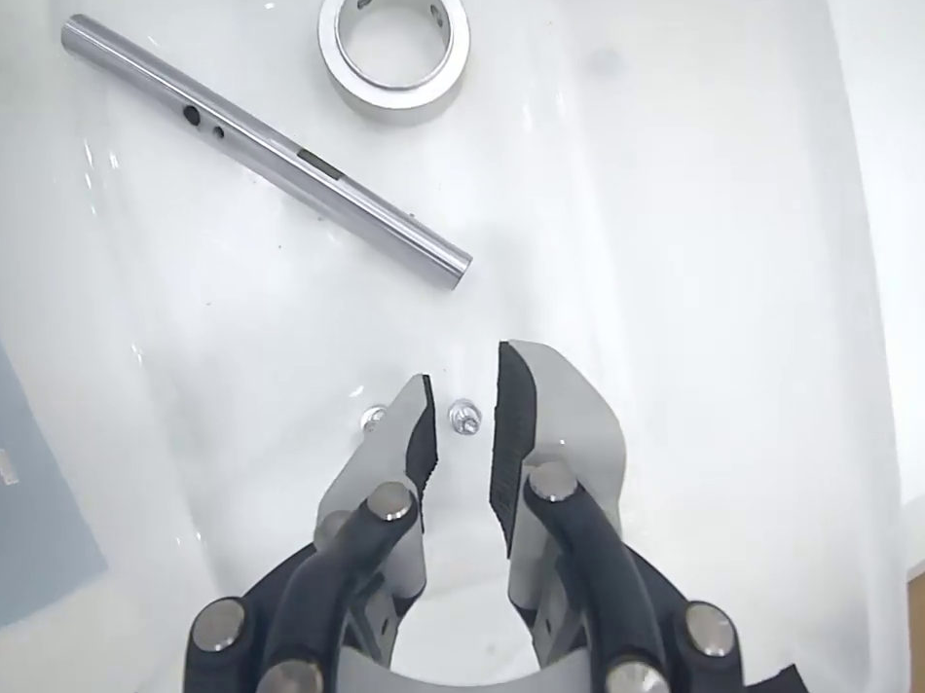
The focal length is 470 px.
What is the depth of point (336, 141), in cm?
17.4
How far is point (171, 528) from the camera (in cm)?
17.4
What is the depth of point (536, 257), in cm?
19.0
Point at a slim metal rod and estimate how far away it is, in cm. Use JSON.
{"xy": [217, 120], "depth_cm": 16.4}
